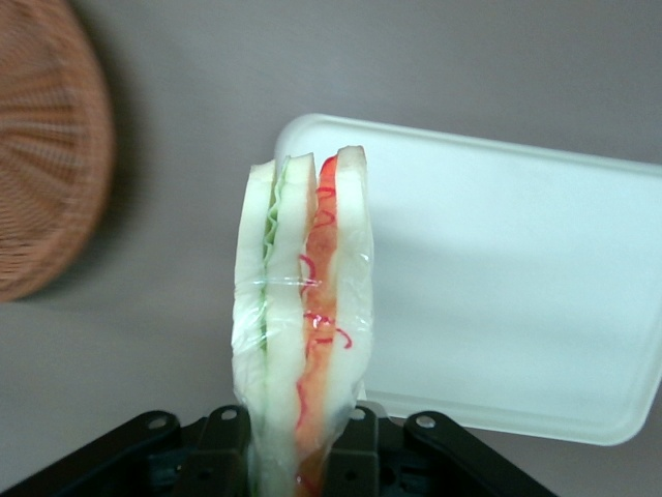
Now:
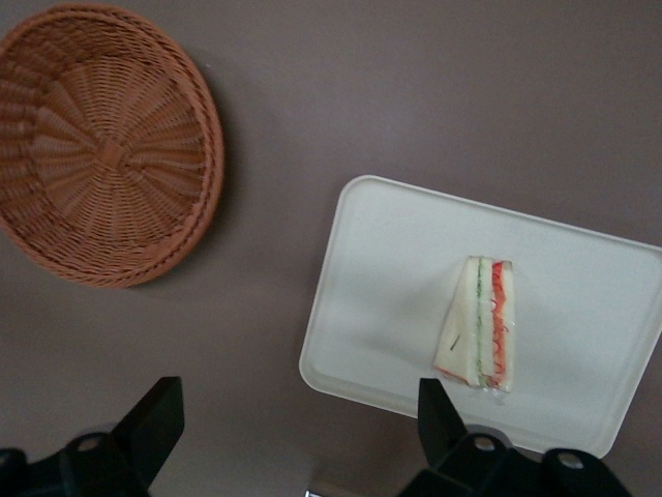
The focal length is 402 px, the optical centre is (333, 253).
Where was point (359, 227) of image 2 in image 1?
hidden
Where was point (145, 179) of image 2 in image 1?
[11, 153]
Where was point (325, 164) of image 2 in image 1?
[255, 106]
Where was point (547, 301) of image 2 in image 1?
[556, 254]
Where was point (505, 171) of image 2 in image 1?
[491, 91]
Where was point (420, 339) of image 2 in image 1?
[404, 319]
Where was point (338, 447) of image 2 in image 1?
hidden
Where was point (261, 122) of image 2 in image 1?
[160, 57]
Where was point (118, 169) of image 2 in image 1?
out of view
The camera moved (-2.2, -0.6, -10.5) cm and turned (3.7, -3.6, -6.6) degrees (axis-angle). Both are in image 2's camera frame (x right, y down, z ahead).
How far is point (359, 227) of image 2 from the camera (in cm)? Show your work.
Same point in image 1: hidden, so can't triangulate
Depth ~ 45.6 cm
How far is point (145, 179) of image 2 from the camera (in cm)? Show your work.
Same point in image 1: (11, 153)
Lens distortion: small
Corrected for the turn = (11, 153) rotated by (-3.7, 3.6, 6.6) degrees = (66, 151)
Shift in x = 66 - 145 = -79 px
Pixels from centre = 66 - 333 = -267 px
Depth = (focal length * move right - pixels from centre * move ahead) / shift = (402 * (-2.2) - (-267) * (-10.5)) / (-79) = (-884.4 - 2803.5) / (-79) = -3687.9 / (-79) = 46.7 cm
